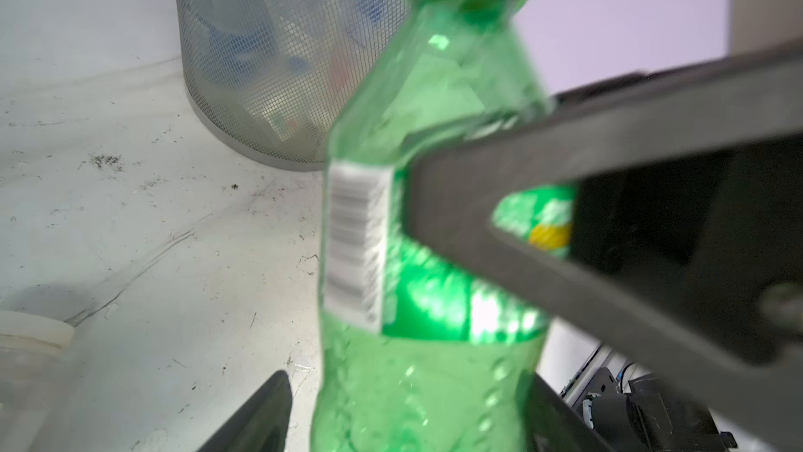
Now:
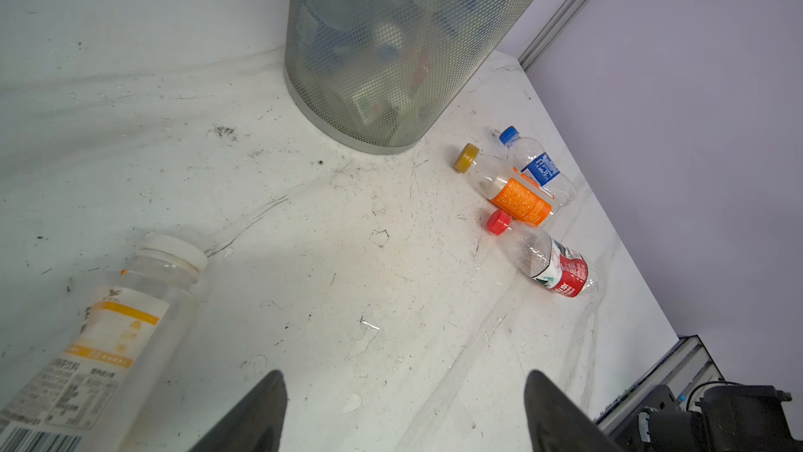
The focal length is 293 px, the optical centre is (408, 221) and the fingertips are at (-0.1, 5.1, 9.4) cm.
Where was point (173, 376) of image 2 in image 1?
out of view
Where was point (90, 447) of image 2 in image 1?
out of view
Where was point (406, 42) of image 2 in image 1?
[314, 50]
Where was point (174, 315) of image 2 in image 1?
[25, 403]
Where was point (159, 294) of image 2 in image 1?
out of view
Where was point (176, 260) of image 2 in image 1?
[17, 341]
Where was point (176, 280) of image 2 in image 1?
[19, 365]
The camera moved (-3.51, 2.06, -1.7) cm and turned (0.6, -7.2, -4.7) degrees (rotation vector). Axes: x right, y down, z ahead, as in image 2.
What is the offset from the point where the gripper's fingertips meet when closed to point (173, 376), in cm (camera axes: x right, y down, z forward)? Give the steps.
In image 1: out of view, so can't triangulate
Estimated depth: about 20.8 cm
Right of the camera: about -16.7 cm
Down from the camera: about 10.3 cm
From the fingertips = (right, down, depth) - fingertips = (-16.7, 10.3, 20.8) - (-0.1, 5.1, 9.4) = (-16.6, 5.2, 11.4) cm
Between the fingers? no
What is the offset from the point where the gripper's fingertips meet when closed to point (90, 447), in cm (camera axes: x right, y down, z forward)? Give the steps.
In image 1: out of view, so can't triangulate
Estimated depth: about 14.6 cm
Right of the camera: about -15.9 cm
Down from the camera: about 10.6 cm
From the fingertips = (right, down, depth) - fingertips = (-15.9, 10.6, 14.6) - (-0.1, 5.1, 9.4) = (-15.8, 5.5, 5.2) cm
Between the fingers? no
